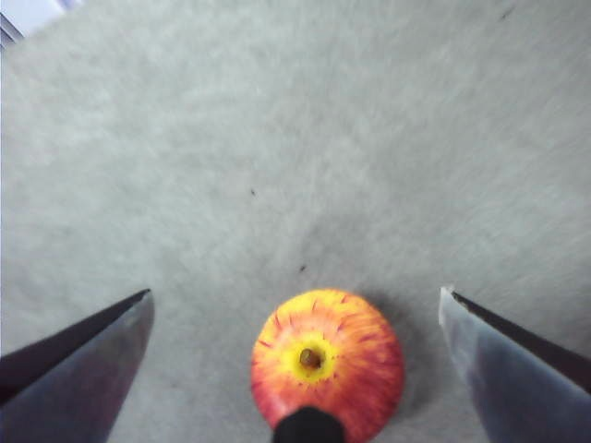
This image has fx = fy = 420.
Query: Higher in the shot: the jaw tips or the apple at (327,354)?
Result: The jaw tips.
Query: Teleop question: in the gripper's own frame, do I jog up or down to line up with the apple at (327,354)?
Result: Down.
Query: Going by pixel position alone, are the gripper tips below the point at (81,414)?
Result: No.
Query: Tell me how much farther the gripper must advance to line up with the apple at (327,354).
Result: 2.9 cm.
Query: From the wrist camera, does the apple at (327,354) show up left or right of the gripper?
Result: Right.
